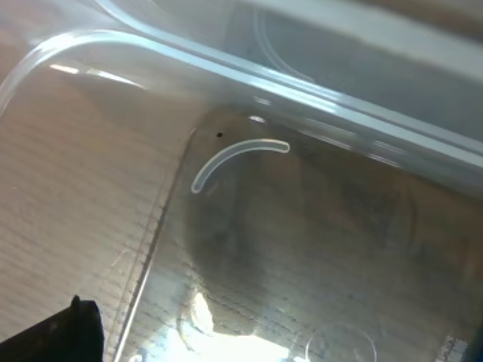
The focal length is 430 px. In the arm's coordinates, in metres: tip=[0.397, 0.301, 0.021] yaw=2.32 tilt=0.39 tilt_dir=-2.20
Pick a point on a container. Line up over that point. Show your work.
Container: pixel (283, 157)
Spot straight below the gripper: (307, 297)
Offset right in the picture ~ -0.007 m
Offset up in the picture ~ 0.041 m
Picture right, in the arm's axes = (cos(yaw), sin(yaw)) = (cos(2.32), sin(2.32)) = (-0.681, 0.732)
Picture up, in the arm's axes = (-sin(yaw), cos(yaw)) = (-0.732, -0.681)
Move = offset right * picture right + offset up * picture up = -0.007 * (-0.681, 0.732) + 0.041 * (-0.732, -0.681) = (-0.025, -0.033) m
New position = tip + move = (0.397, 0.301) + (-0.025, -0.033) = (0.372, 0.268) m
Length of the move = sqrt((-0.025)**2 + (-0.033)**2) = 0.041 m
Lined up already (within 0.02 m)? 0.041 >= 0.02, so no
